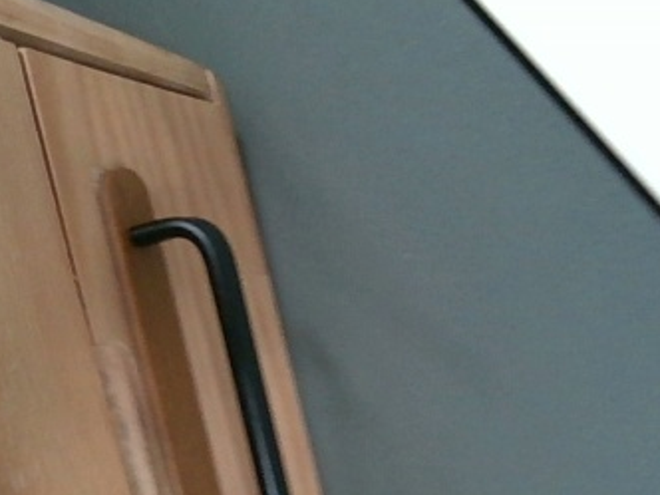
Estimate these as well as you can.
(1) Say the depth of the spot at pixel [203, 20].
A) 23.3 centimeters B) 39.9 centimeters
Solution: B
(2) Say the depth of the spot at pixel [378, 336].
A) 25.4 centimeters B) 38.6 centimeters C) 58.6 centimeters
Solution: B
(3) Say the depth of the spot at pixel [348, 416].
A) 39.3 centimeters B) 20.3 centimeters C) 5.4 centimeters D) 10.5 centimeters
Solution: A
